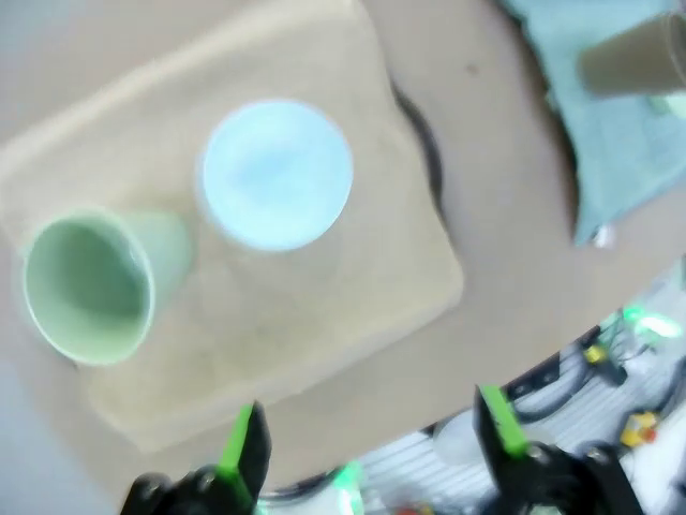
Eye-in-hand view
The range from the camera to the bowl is 11 in.
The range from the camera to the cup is 9 in.
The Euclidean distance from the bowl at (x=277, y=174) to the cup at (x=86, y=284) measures 6 in.
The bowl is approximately 5 in in width.
